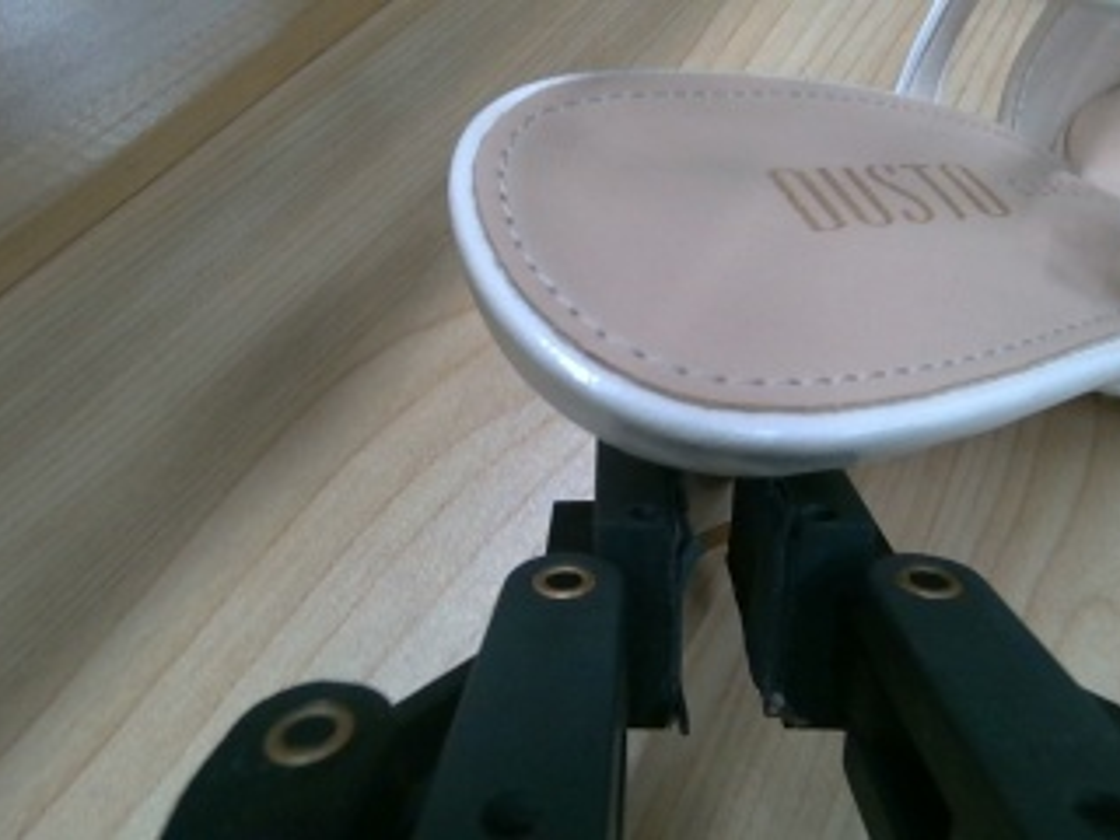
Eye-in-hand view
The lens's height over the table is 112 mm.
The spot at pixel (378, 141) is 0 mm above the table.
